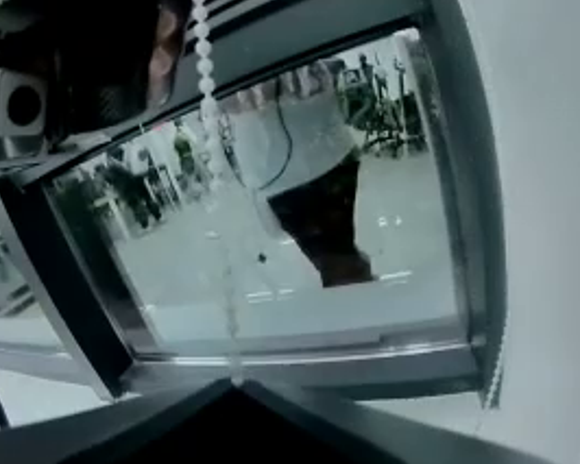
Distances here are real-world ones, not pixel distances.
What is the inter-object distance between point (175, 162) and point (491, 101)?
1.711 ft

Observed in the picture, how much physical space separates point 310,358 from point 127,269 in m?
0.49

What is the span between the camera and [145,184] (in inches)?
25.38

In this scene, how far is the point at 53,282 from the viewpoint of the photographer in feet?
2.21

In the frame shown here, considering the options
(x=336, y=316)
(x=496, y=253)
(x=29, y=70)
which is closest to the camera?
(x=29, y=70)

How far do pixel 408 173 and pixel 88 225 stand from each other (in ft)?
2.41

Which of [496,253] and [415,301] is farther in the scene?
[415,301]

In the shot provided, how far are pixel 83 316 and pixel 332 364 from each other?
0.62m

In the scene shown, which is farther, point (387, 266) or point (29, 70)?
point (387, 266)

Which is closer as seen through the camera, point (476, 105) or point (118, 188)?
point (476, 105)

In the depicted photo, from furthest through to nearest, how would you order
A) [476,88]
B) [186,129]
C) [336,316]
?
[336,316]
[186,129]
[476,88]

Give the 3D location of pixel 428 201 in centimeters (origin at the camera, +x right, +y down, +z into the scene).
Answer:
(24.0, -5.2, 56.0)

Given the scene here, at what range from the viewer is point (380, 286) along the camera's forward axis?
65.9 centimetres

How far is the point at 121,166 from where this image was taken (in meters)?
0.64

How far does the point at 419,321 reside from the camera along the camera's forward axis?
676mm

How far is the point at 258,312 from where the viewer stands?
0.76m

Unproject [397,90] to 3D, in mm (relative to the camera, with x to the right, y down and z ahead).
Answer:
(170, -217, 485)

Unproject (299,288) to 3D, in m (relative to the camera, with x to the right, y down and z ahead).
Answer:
(0.022, 0.121, 0.702)

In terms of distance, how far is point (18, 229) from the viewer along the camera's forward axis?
0.60 meters

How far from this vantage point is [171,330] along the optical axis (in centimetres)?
83.8

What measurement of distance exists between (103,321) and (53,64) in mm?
826

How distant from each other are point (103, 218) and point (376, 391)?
0.70 metres

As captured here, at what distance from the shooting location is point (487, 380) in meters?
0.50
